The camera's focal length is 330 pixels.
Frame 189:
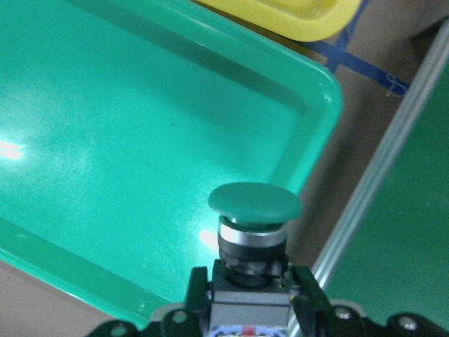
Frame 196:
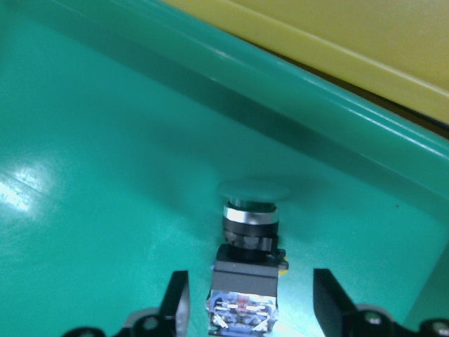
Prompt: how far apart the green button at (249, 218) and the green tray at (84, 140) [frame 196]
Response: 11 centimetres

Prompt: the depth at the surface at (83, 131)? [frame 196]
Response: 20 centimetres

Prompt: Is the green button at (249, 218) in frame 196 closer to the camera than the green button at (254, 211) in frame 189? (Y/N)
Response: N

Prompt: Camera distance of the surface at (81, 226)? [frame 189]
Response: 29 centimetres

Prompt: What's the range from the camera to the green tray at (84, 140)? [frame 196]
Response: 20 centimetres

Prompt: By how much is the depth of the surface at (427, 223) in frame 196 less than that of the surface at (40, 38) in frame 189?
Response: 8 centimetres

